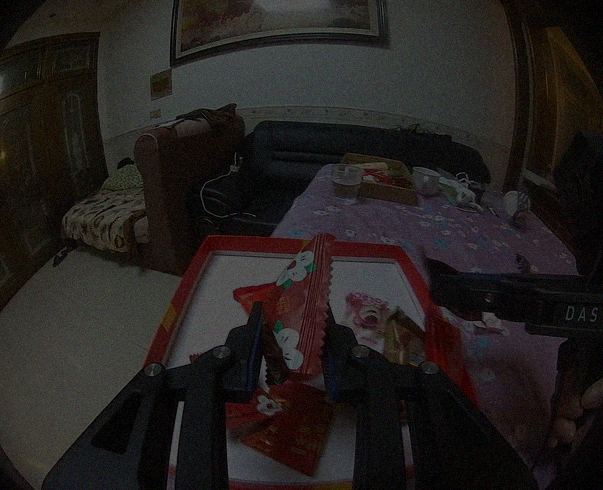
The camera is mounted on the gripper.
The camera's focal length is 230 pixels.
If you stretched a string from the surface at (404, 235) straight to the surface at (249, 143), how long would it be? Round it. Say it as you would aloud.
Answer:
One hundred fifty centimetres
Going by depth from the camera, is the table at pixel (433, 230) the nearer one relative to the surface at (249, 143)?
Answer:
Yes
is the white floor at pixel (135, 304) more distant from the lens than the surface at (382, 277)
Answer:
Yes
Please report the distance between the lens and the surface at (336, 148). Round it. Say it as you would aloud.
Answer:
One hundred forty-five centimetres
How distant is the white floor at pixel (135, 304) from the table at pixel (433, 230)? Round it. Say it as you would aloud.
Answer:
One hundred fifty-one centimetres
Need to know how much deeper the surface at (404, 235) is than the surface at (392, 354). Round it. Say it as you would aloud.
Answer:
Twenty-three centimetres
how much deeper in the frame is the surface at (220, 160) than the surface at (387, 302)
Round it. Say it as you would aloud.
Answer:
One hundred twenty-two centimetres
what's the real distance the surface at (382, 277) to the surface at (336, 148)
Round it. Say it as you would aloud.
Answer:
One hundred thirty-nine centimetres
